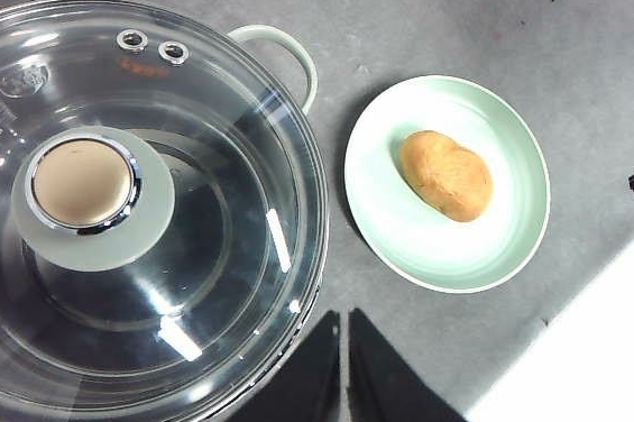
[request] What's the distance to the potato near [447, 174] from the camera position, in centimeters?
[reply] It's roughly 44.5 centimeters from the lens.
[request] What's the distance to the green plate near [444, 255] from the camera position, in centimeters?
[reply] It's roughly 47.3 centimeters from the lens.
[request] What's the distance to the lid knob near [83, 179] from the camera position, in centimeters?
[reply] It's roughly 22.2 centimeters from the lens.
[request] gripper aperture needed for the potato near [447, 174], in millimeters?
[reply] Around 58 millimeters, I'd say.
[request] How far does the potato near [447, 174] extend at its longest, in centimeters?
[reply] Somewhere around 9.2 centimeters.
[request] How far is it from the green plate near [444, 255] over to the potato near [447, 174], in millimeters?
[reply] 79 millimeters
